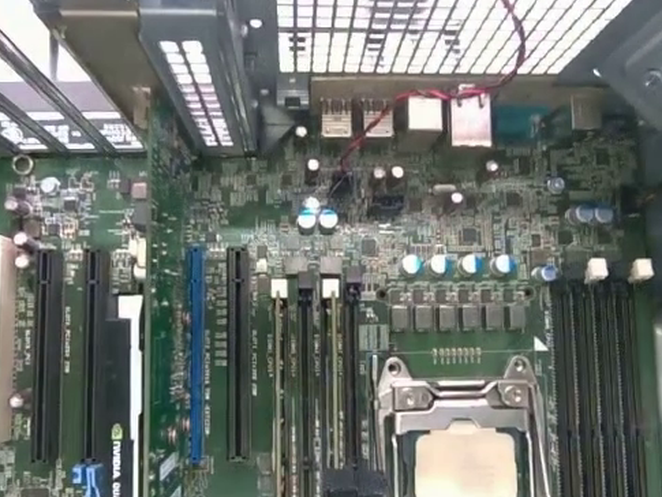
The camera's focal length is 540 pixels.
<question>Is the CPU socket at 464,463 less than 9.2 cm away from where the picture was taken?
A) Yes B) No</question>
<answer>B</answer>
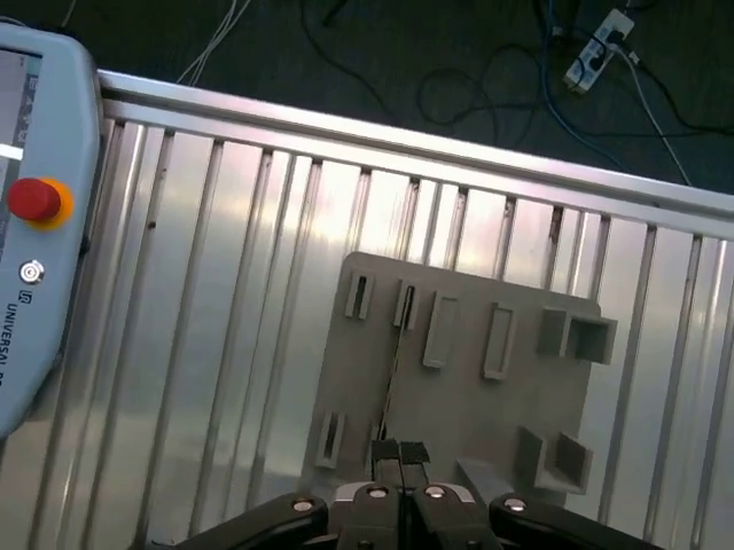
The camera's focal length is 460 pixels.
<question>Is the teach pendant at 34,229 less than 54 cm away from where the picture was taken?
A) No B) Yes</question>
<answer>B</answer>
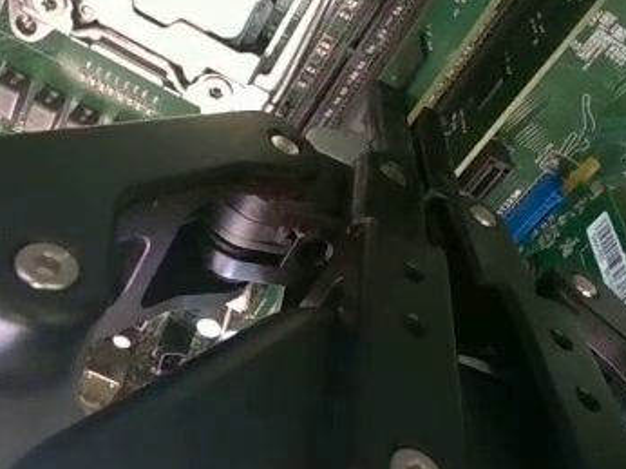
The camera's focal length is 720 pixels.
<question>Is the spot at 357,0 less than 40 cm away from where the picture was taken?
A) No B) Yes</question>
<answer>B</answer>
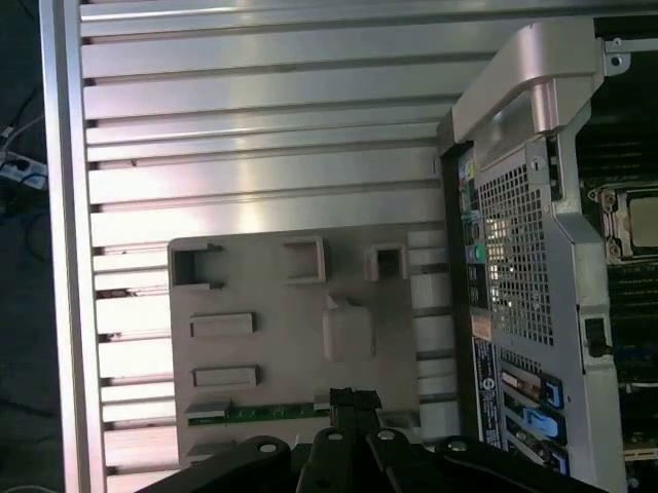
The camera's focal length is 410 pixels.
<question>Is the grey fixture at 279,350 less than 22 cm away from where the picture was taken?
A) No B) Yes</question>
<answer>A</answer>
